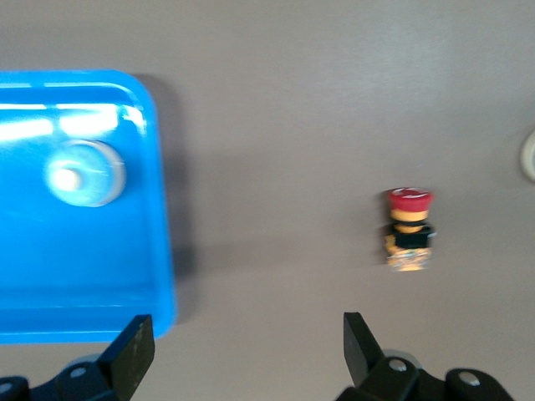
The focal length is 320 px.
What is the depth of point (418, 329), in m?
0.363
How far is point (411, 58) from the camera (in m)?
0.294
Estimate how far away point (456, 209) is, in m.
0.329
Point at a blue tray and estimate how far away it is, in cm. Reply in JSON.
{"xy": [50, 283], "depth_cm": 34.6}
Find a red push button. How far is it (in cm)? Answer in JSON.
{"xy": [409, 229], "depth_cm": 30.6}
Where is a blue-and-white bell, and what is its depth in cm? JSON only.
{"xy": [84, 175], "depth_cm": 28.0}
